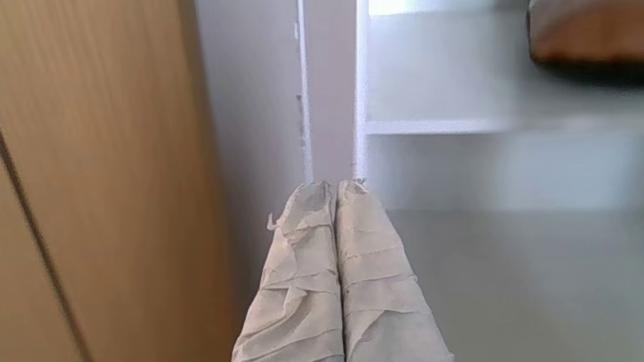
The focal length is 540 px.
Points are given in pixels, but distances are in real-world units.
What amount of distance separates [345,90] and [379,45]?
336 mm

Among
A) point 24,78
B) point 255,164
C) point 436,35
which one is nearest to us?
point 24,78

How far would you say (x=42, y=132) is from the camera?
1.246ft

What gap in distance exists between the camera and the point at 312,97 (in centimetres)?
49.7

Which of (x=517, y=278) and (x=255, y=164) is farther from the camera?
(x=517, y=278)

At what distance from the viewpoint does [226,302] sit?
45.5 cm

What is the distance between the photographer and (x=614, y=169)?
1184 millimetres

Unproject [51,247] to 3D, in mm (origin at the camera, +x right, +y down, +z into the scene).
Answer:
(-225, 55, 429)

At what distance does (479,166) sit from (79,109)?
0.96 metres

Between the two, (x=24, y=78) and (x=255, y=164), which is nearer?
(x=24, y=78)

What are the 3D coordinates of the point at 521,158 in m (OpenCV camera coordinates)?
(0.411, -0.045, 1.178)

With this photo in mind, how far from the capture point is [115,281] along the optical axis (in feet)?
1.46

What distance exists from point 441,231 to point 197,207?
844 millimetres

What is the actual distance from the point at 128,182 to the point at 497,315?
76.6 cm

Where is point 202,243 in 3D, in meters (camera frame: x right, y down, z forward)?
(-0.096, 0.050, 0.423)

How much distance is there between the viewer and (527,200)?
1.22 metres

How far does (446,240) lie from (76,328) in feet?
2.70

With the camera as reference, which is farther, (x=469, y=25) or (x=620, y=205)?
(x=620, y=205)

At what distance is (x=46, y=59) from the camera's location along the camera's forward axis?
1.167ft

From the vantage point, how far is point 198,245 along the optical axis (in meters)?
0.42

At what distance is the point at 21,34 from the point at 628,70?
62.6 centimetres

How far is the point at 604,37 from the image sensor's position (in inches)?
25.56

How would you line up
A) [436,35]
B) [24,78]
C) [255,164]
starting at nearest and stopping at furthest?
[24,78] → [255,164] → [436,35]
